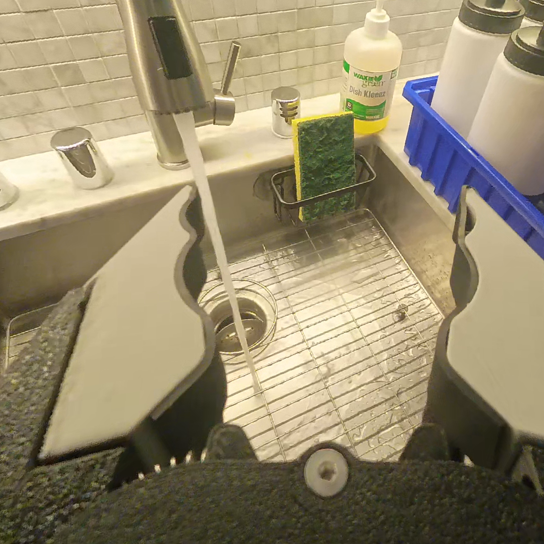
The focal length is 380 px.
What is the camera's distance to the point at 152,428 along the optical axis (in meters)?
0.07

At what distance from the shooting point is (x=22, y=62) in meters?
0.46

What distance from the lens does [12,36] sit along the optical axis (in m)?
0.44

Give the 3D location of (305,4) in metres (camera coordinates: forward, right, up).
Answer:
(0.481, 0.048, 0.368)

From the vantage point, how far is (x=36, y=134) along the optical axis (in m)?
0.53

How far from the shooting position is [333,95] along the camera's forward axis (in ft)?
1.99

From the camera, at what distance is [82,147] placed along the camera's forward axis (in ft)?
1.53

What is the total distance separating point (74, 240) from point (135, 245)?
0.48 metres

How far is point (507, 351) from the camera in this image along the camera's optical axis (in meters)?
0.07

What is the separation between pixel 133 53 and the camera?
0.700 feet

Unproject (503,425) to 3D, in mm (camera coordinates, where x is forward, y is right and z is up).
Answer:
(60, 38, -25)

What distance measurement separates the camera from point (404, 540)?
4.8 cm

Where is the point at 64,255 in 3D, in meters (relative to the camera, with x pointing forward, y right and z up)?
(0.552, -0.258, 0.029)
